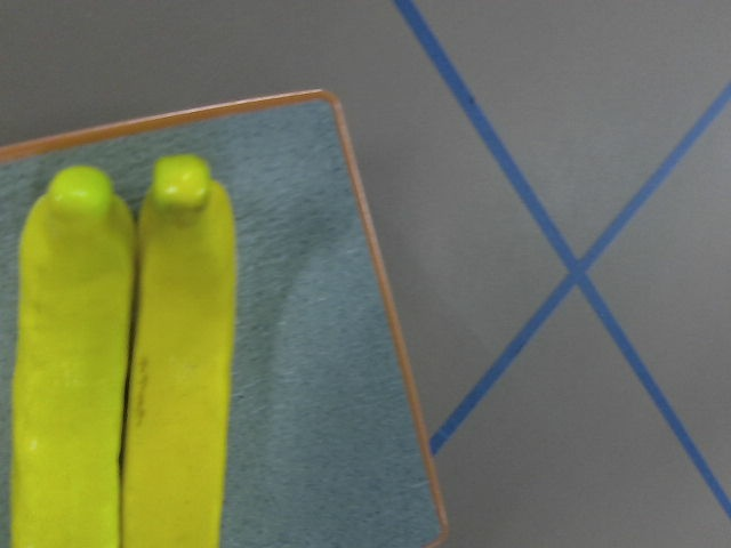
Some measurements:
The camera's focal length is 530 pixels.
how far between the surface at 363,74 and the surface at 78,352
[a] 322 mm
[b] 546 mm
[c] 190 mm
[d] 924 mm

c

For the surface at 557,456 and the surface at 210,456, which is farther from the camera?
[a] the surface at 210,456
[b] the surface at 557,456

b

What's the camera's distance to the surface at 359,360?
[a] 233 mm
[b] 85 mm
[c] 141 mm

a

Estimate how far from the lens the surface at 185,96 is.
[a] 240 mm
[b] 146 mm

a

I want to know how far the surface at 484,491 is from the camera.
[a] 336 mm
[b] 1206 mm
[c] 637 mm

a

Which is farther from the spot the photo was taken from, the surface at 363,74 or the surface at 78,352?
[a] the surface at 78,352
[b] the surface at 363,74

b

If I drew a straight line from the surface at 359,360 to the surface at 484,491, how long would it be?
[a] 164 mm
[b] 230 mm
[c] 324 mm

a

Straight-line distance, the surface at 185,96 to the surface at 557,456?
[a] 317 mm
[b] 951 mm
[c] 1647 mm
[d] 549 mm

a

